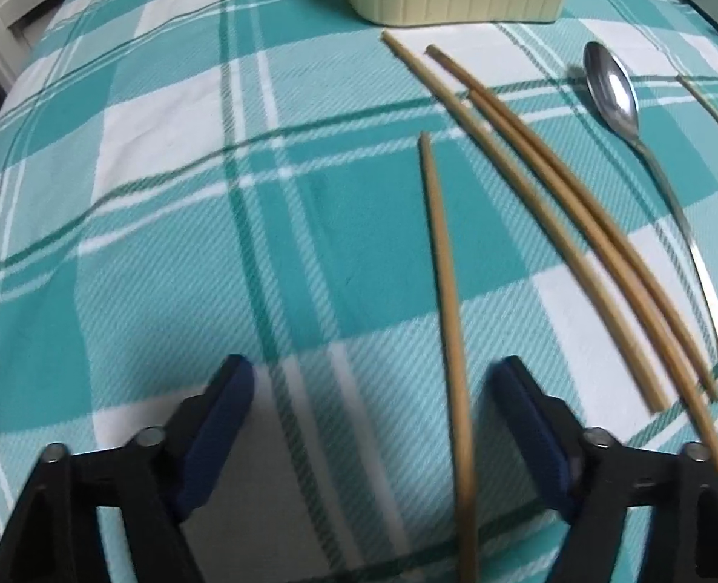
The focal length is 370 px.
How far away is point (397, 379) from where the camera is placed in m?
0.12

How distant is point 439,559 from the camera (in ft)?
0.32

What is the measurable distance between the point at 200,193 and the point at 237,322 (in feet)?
0.20

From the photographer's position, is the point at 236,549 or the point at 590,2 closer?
the point at 236,549

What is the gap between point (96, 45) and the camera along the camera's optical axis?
20.6cm

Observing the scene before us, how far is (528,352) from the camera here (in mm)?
119

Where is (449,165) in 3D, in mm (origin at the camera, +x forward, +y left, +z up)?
(146, -37, 52)

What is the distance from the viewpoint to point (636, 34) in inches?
7.73

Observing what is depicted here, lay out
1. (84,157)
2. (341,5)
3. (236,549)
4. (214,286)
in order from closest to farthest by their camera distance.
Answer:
(236,549) → (214,286) → (84,157) → (341,5)

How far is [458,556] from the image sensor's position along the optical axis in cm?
9.6

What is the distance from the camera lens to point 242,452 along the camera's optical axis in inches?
4.36

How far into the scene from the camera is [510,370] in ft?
0.34

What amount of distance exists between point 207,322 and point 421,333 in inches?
2.94

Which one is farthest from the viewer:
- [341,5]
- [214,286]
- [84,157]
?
[341,5]

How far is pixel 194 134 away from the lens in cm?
15.6

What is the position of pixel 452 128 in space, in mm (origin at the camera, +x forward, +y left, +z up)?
(153, -42, 73)

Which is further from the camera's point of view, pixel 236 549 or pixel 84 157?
pixel 84 157

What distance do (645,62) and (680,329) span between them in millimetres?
219

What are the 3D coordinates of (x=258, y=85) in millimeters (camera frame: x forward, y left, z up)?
(166, 53, 105)

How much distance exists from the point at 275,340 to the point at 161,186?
0.294ft

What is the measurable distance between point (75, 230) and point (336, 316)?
136mm

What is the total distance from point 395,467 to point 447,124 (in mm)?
141

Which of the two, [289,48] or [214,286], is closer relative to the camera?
[214,286]
